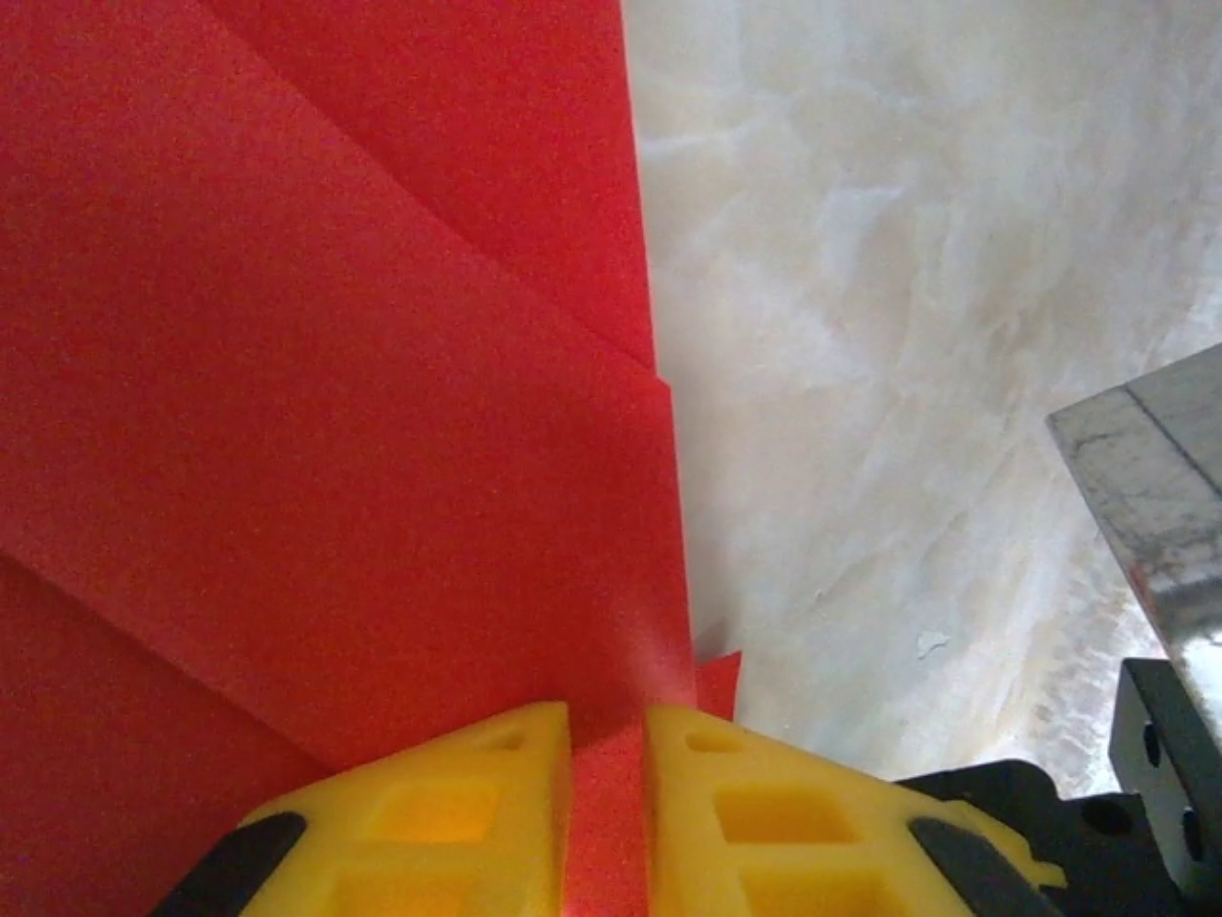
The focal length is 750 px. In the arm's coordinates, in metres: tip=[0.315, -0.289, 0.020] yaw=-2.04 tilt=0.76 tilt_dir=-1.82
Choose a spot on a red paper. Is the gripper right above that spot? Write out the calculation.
Red paper: at (489, 106)
Going straight down, the gripper lands at: (596, 733)
Offset right in the image ≈ -0.012 m
Offset up in the image ≈ 0.071 m
Image right, in the arm's axes = (cos(yaw), sin(yaw)) = (cos(-2.04), sin(-2.04)) = (-0.452, -0.892)
Image up, in the arm's axes = (-sin(yaw), cos(yaw)) = (0.892, -0.452)
Move = offset right · image right + offset up · image up = -0.012 · (-0.452, -0.892) + 0.071 · (0.892, -0.452) = (0.069, -0.021) m
New position = tip + move = (0.315, -0.289) + (0.069, -0.021) = (0.384, -0.310) m
Distance to move = √(0.069² + (-0.021)²) = 0.072 m
Lined up (within 0.02 m)? 0.072 ≥ 0.02, so no
